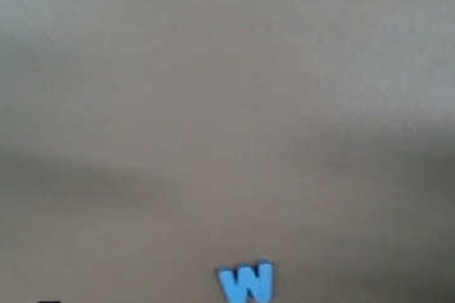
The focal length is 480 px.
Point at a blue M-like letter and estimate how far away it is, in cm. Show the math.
Pixel: (246, 281)
Opposite edges: (222, 289), (272, 280)
Span in pixels = √((272 - 222)² + (289 - 280)²) = 51 px
Actual span ≈ 3.7 cm
Depth = focal length · actual span / span in pixels = 480 · 3.7 / 51 = 34.8 cm
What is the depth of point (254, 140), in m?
0.341
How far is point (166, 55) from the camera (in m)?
0.328
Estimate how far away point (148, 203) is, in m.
0.346
